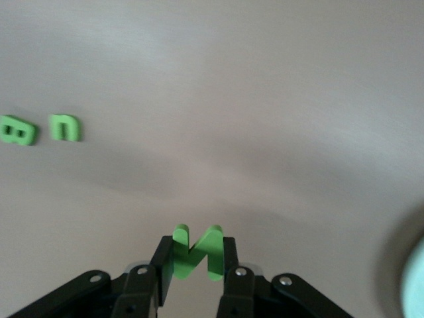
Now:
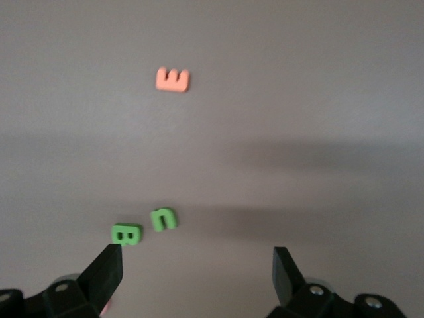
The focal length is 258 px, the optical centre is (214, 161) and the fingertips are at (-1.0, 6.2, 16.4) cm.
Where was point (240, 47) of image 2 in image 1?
out of view
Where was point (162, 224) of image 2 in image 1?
[61, 133]
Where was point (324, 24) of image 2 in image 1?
out of view
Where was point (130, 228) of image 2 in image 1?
[23, 125]
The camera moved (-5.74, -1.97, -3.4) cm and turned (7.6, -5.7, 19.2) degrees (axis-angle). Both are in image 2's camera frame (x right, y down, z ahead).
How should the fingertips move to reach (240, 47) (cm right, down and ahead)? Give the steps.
Match in image 1: out of view, so can't triangulate
Depth ≈ 26.2 cm
Right of the camera = (x − centre x) × depth / focal length = (240 − 214) × 26.2 / 258 = 2.6 cm
Down from the camera = (y − centre y) × depth / focal length = (47 − 161) × 26.2 / 258 = -11.6 cm
Offset = (right, down, depth) − fingertips = (2.6, -11.6, 26.2) − (-1.0, 6.2, 16.4) = (3.6, -17.8, 9.8) cm
If I closed now, would that point be between the fingertips? no
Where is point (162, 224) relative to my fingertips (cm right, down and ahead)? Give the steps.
Match in image 1: (61, 133)
Lens distortion: small
With the camera's turn undone = (61, 133) rotated by (-7.6, 5.7, -19.2) degrees = (97, 213)
Disparity in x = 97 − 162 = -65 px
Pixels from centre = 97 − 214 = -117 px
Depth = (focal length × move right − pixels from centre × move ahead) / disparity = (258 × (-5.74) − (-117) × (-3.4)) / (-65) = (-1480.92 − 397.8) / (-65) = -1878.72 / (-65) = 28.9 cm
Right of the camera = (x − centre x) × depth / focal length = (162 − 214) × 28.9 / 258 = -5.8 cm
Down from the camera = (y − centre y) × depth / focal length = (224 − 161) × 28.9 / 258 = 7.1 cm
Offset = (right, down, depth) − fingertips = (-5.8, 7.1, 28.9) − (-1.0, 6.2, 16.4) = (-4.8, 0.9, 12.5) cm
If I closed now, would that point be between the fingertips? no
